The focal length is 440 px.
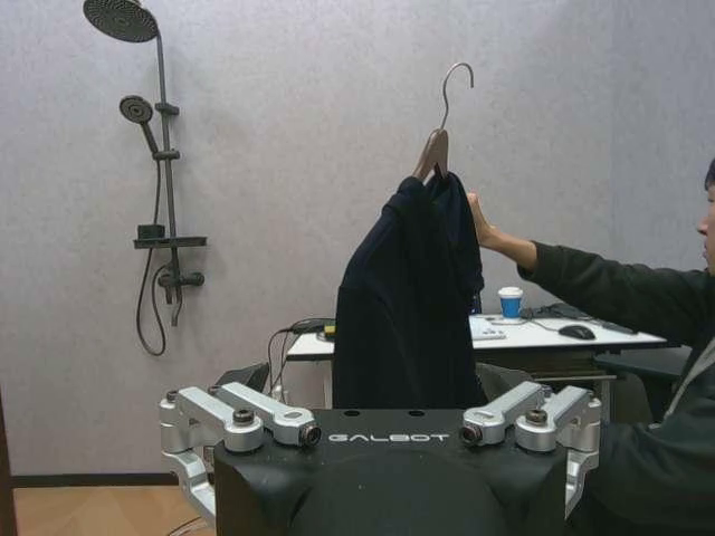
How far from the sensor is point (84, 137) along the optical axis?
1882 mm

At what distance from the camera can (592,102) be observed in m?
1.729

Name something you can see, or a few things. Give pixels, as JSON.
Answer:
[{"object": "garment", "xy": [407, 302]}]

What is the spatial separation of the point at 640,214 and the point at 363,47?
1243 millimetres

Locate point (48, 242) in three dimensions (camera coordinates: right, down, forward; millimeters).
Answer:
(-1358, -127, 1930)

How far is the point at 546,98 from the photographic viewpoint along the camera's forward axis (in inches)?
68.51

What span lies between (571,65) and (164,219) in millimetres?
1794

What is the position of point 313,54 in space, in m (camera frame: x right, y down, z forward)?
(-0.162, -0.894, 1.786)

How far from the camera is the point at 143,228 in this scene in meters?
1.769

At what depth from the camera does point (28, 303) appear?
1956 millimetres

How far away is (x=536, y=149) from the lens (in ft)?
5.773

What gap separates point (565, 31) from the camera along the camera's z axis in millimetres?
1713

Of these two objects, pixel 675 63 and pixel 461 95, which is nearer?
pixel 675 63

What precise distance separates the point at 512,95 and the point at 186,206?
56.36 inches

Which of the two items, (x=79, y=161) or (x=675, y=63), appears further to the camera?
(x=79, y=161)

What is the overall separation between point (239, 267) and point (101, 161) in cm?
76.5

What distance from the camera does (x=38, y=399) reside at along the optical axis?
1987 millimetres
